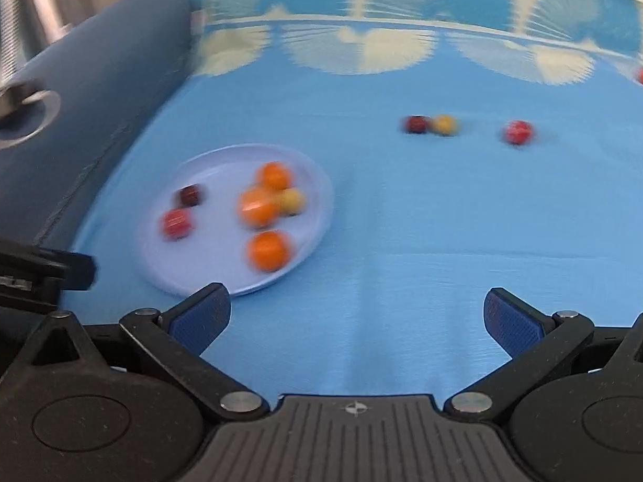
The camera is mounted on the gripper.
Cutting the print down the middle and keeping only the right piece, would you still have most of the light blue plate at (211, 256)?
no
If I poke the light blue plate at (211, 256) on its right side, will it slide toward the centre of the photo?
no
